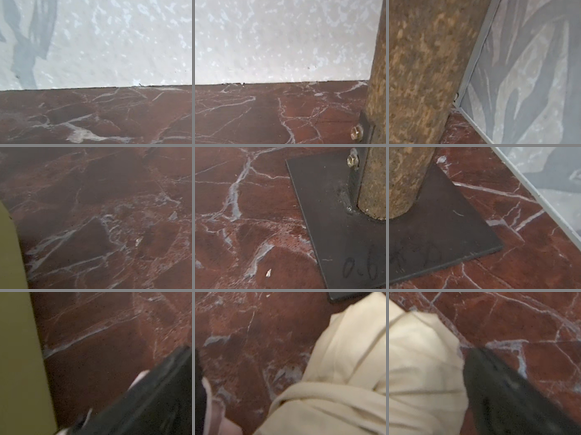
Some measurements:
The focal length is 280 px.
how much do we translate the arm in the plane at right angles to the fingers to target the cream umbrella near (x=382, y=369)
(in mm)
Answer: You'd go 19mm to the right and 14mm down.
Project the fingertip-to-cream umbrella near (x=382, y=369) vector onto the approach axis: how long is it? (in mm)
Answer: It's 6mm.
